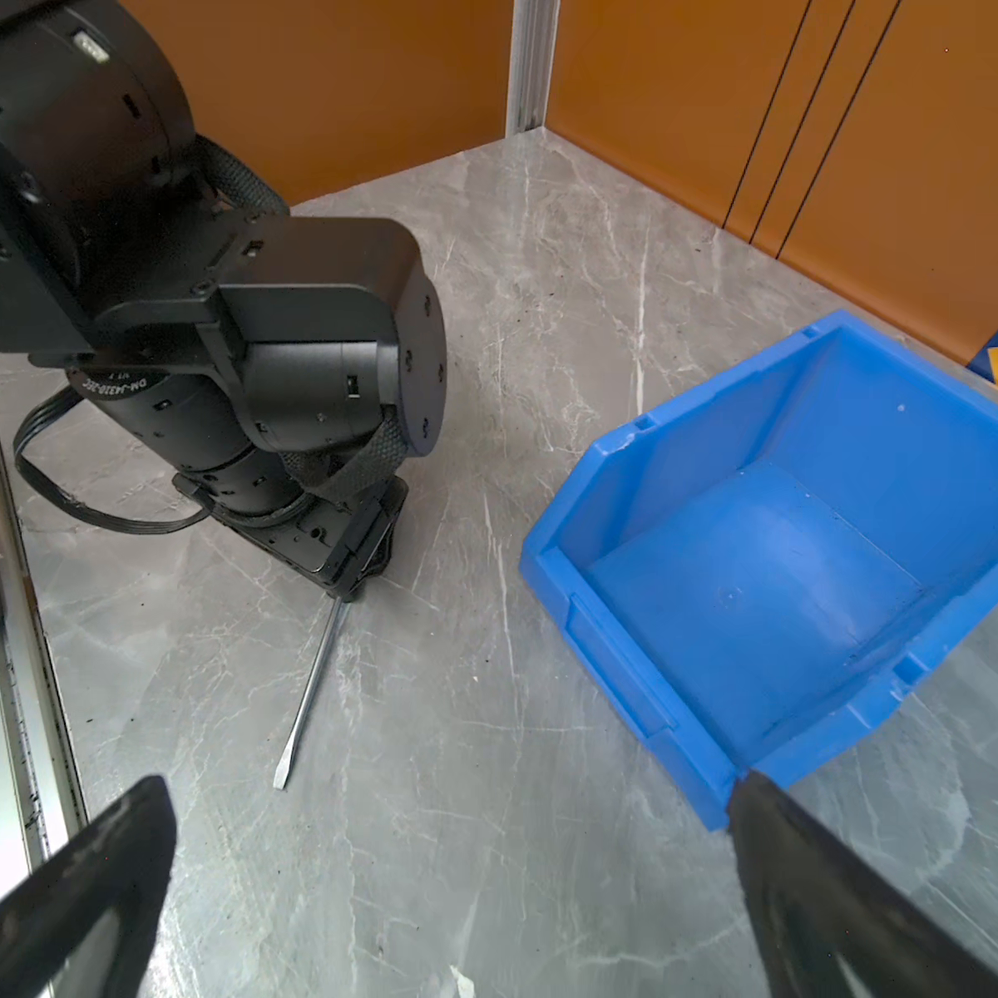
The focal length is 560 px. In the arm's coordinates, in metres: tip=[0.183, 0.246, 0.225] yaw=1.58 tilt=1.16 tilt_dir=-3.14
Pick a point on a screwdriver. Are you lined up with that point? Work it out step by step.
Screwdriver: pixel (313, 681)
Going straight down, the gripper lands at: (447, 910)
Gap right in the picture: about -0.075 m
Gap up in the picture: about 0.100 m
Picture right, in the arm's axes = (cos(yaw), sin(yaw)) = (cos(1.58), sin(1.58)) = (-0.009, 1.000)
Picture up, in the arm's axes = (-sin(yaw), cos(yaw)) = (-1.000, -0.009)
Move = gap right * picture right + gap up * picture up = -0.075 * (-0.009, 1.000) + 0.100 * (-1.000, -0.009) = (-0.099, -0.076) m
Goal = tip + move = (0.183, 0.246) + (-0.099, -0.076) = (0.084, 0.170) m
Length of the move = sqrt((-0.099)^2 + (-0.076)^2) = 0.125 m
Lined up (within 0.02 m)? 0.125 >= 0.02, so no
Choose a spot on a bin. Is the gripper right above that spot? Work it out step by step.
Bin: pixel (612, 664)
Going straight down, the gripper lands at: (447, 910)
Gap right in the picture: about 0.083 m
Gap up in the picture: about 0.090 m
Picture right, in the arm's axes = (cos(yaw), sin(yaw)) = (cos(1.58), sin(1.58)) = (-0.009, 1.000)
Picture up, in the arm's axes = (-sin(yaw), cos(yaw)) = (-1.000, -0.009)
Move = gap right * picture right + gap up * picture up = 0.083 * (-0.009, 1.000) + 0.090 * (-1.000, -0.009) = (-0.091, 0.082) m
Goal = tip + move = (0.183, 0.246) + (-0.091, 0.082) = (0.092, 0.328) m
Length of the move = sqrt((-0.091)^2 + 0.082^2) = 0.122 m
Lined up (within 0.02 m)? 0.122 >= 0.02, so no
